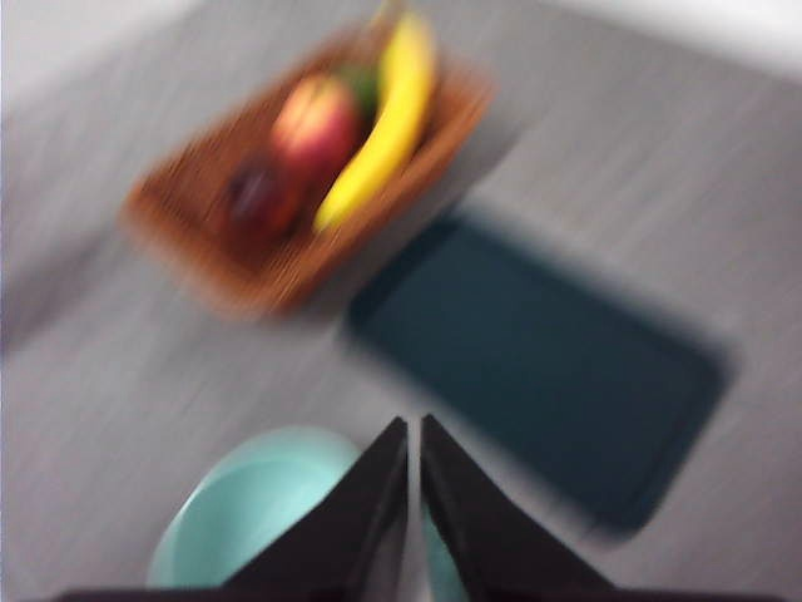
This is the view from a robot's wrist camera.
the tray depth estimate	42.6 cm
the teal bowl depth value	36.1 cm
the plum depth	47.1 cm
